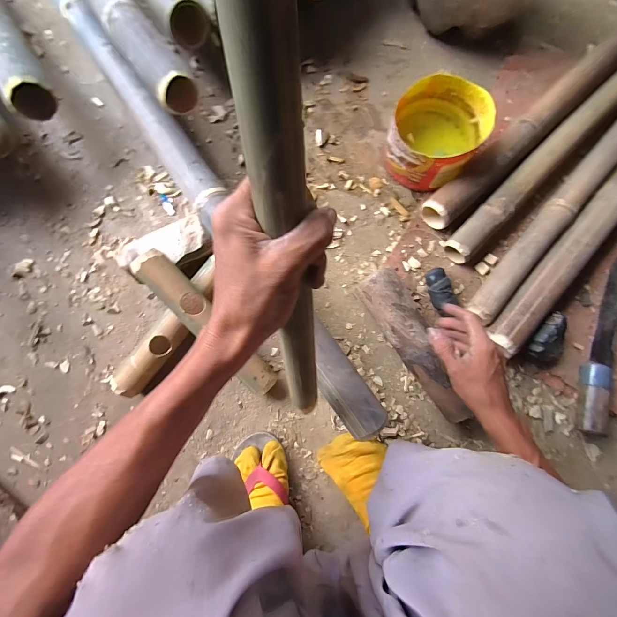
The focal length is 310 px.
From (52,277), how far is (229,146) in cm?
38.4

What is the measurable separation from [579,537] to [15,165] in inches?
32.61

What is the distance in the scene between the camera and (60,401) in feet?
1.68

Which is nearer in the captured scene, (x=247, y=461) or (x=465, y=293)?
(x=247, y=461)

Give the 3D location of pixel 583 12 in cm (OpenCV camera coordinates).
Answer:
(53.5, -57.5, 60.5)

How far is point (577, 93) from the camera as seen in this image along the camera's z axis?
0.54 metres

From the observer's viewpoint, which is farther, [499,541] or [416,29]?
[416,29]

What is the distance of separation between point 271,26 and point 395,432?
0.52 meters

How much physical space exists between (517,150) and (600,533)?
1.873 feet

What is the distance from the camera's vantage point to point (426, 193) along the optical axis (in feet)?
1.82

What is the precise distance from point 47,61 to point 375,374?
0.82 metres

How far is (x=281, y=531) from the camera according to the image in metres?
0.19

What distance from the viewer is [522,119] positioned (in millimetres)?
531

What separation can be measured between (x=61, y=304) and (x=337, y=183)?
528 mm

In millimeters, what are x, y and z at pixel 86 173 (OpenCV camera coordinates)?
(-395, -240, 553)

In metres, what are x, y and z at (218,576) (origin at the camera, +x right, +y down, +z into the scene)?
(-0.040, 0.120, 0.139)

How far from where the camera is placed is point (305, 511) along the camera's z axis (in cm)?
49.5

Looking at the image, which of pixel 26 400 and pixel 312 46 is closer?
pixel 26 400

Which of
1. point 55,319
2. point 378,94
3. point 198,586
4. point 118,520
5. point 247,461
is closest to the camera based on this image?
point 198,586

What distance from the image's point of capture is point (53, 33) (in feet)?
1.90

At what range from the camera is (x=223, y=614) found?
125 mm

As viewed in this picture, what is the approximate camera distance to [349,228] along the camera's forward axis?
0.56 meters

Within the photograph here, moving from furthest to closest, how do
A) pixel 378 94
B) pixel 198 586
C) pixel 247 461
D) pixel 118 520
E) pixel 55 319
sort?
pixel 378 94 → pixel 55 319 → pixel 247 461 → pixel 118 520 → pixel 198 586
